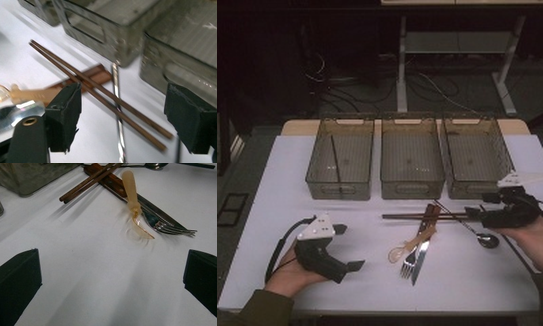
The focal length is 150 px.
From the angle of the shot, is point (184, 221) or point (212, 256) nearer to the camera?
point (212, 256)

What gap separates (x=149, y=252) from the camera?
164 mm

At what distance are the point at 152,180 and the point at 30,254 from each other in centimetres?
26.7

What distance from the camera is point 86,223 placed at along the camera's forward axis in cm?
17.7

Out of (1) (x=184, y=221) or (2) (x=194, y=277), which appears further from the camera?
(1) (x=184, y=221)

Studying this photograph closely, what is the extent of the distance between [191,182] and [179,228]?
162 millimetres

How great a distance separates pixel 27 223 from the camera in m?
0.162

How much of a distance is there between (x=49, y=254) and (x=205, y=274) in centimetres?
12.6

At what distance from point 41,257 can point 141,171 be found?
25.7 cm

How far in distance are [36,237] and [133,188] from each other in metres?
0.141

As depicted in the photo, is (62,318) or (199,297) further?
(62,318)

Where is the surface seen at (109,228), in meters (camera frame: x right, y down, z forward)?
(0.001, -0.019, 0.178)

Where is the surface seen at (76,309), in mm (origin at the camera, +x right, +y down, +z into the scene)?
(-25, 52, 115)

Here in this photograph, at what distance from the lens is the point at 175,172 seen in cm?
31.8

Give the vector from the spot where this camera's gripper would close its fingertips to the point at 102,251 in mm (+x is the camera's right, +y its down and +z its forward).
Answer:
(-9, 0, 43)

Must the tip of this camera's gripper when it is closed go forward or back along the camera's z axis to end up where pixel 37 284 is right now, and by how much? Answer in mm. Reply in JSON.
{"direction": "back", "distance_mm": 36}

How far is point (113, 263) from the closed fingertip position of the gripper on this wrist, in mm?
37

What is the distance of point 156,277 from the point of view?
0.479ft

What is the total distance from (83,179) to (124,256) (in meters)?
0.157

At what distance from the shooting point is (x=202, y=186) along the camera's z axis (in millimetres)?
291

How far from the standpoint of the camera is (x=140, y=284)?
0.138 meters

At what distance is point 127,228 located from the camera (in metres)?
0.183

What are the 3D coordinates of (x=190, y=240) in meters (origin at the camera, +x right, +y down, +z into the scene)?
(0.100, -0.005, 0.187)

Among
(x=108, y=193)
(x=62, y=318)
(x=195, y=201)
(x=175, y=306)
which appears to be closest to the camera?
(x=62, y=318)

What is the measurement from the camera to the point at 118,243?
0.543 feet

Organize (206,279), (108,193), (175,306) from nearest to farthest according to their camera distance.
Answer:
(206,279) < (175,306) < (108,193)

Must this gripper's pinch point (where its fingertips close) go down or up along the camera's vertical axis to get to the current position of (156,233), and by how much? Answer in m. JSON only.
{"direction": "up", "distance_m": 0.020}
